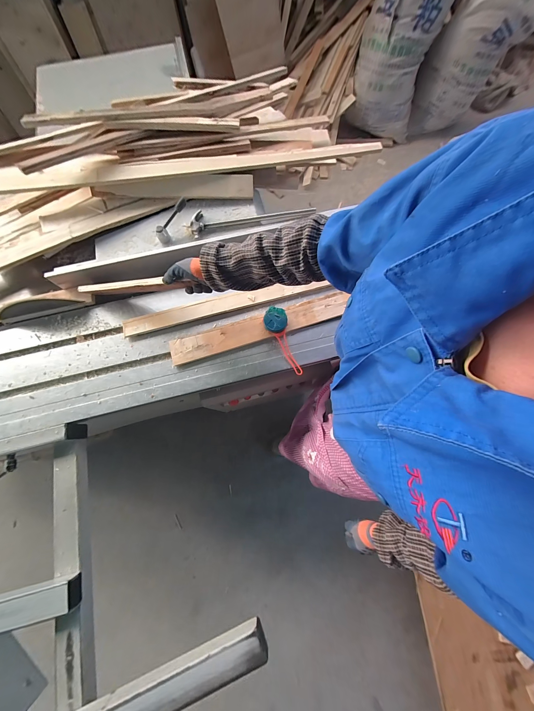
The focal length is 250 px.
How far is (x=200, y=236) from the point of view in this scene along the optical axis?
68.4cm

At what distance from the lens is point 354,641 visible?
44.60 inches

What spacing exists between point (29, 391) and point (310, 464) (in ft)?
2.546

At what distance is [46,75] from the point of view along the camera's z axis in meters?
0.913

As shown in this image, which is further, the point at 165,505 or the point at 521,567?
the point at 165,505

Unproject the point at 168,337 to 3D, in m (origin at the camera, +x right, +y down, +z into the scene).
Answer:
(-0.273, -0.050, 0.677)

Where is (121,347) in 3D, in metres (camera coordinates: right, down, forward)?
(-0.396, -0.022, 0.670)

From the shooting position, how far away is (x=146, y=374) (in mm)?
650

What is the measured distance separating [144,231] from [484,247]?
805mm

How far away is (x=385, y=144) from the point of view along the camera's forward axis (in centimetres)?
198.9

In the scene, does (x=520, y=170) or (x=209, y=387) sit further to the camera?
(x=209, y=387)

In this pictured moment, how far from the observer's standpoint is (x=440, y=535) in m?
0.203

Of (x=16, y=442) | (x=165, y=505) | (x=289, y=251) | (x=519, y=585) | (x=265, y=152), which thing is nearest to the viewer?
(x=519, y=585)

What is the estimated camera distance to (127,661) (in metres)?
1.047

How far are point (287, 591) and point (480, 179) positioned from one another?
1.686 m

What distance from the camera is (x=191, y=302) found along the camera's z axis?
695 mm

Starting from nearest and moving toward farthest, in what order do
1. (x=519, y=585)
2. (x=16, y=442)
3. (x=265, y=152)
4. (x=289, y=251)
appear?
1. (x=519, y=585)
2. (x=289, y=251)
3. (x=16, y=442)
4. (x=265, y=152)

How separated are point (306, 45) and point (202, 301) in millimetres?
2408

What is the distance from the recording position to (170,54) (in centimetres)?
97.9

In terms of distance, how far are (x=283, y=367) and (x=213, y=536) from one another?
3.758ft

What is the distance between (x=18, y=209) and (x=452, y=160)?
1069 mm

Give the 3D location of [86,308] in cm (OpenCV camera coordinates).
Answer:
(-52.2, -13.7, 70.9)

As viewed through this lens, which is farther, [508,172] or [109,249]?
[109,249]
